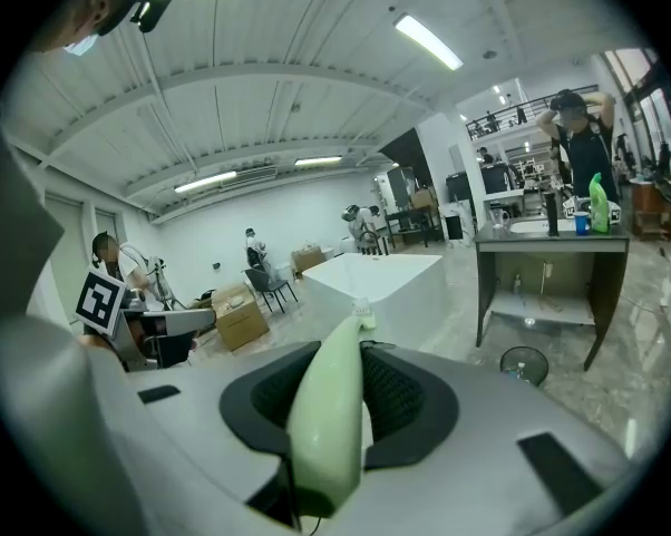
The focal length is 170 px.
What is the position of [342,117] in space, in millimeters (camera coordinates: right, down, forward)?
(119, -2759, 2434)

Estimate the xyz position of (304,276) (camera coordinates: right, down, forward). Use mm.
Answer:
(-377, 111, 2056)

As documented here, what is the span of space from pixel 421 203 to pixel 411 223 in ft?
1.752

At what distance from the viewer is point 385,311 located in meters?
0.904

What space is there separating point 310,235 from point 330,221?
792 mm

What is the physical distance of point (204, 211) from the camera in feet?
11.354

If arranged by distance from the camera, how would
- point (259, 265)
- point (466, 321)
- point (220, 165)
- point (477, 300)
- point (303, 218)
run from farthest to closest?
point (303, 218)
point (259, 265)
point (220, 165)
point (477, 300)
point (466, 321)

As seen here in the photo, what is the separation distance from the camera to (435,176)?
9.930ft

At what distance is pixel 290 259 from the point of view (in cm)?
453.3

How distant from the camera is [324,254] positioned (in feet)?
14.386

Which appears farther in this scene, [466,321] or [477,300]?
[477,300]

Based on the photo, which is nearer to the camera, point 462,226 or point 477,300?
point 477,300

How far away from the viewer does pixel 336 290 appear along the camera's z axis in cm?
127.0

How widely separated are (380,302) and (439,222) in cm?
356.7

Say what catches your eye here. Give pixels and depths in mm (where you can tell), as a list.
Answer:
- bathtub [386, 273]: 1238 mm
- handle [324, 415]

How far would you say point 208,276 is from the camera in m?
3.668

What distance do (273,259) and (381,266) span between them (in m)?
3.557

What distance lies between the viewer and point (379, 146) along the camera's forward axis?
11.885ft
